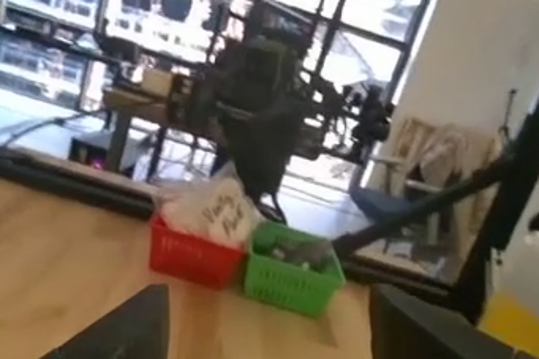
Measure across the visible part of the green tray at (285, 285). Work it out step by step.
Real span ≈ 10.9 cm
Edges: (249, 256), (342, 285)
Apparent span = √((342 - 249)² + (285 - 256)²) = 97 px
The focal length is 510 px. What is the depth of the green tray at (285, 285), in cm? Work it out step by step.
Distance from the camera = focal length · real span / apparent span = 510 · 10.9 / 97 = 57.3 cm
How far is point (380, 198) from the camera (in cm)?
323.2
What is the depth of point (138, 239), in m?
0.669
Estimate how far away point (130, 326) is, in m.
0.082
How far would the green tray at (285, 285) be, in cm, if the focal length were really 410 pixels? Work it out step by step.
Distance from the camera = focal length · real span / apparent span = 410 · 10.9 / 97 = 46.1 cm
